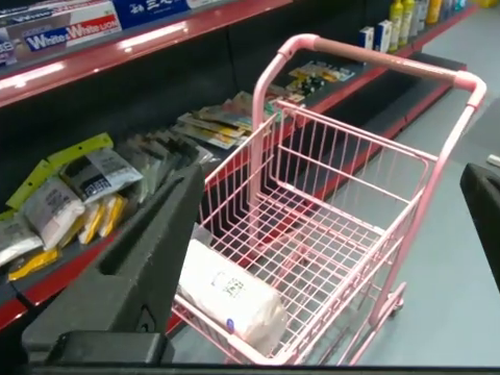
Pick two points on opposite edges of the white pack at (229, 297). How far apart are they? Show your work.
Real size: about 7.3 cm
Edges: (215, 319), (247, 272)
Size in pixels = sqrt((247 - 215)^2 + (319 - 272)^2) = 57 px
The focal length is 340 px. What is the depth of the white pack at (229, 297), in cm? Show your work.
Depth = focal length * real size / size in pixels = 340 * 7.3 / 57 = 43.5 cm
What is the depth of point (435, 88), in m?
2.03
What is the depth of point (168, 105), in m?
1.13
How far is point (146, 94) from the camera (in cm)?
105.4
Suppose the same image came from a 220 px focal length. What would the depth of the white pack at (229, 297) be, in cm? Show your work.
Depth = focal length * real size / size in pixels = 220 * 7.3 / 57 = 28.2 cm
